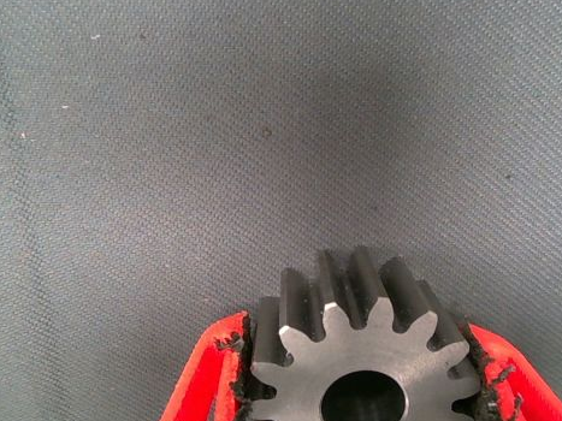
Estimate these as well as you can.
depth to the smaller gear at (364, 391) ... 0.09 m
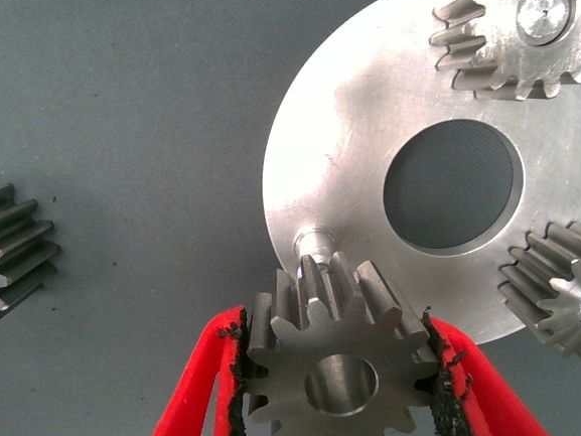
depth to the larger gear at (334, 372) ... 0.09 m
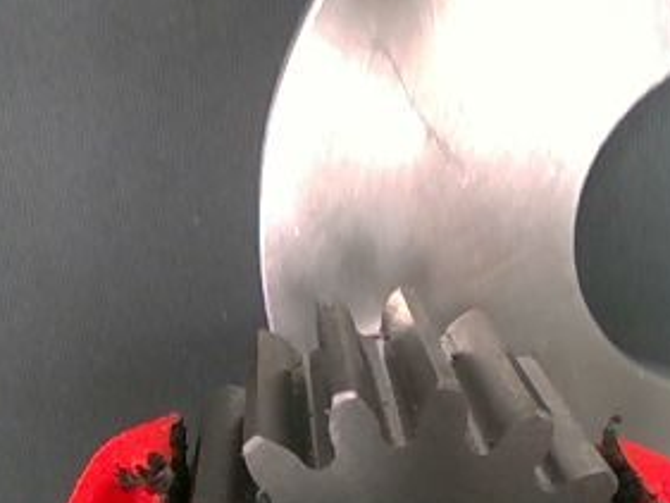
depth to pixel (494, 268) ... 0.14 m
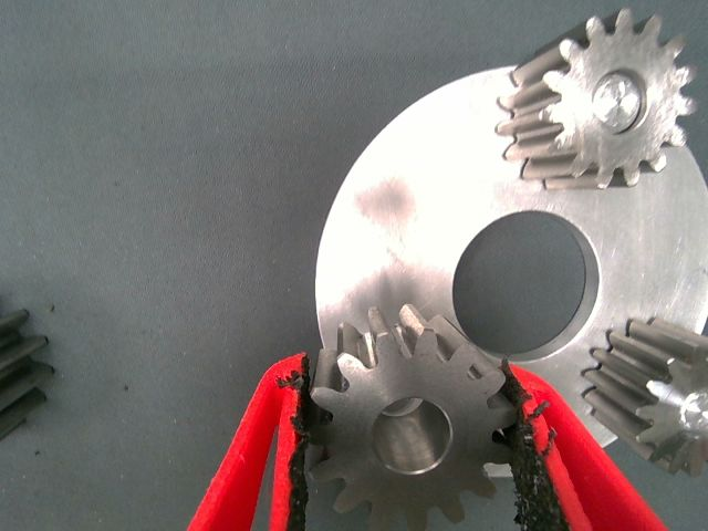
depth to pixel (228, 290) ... 0.14 m
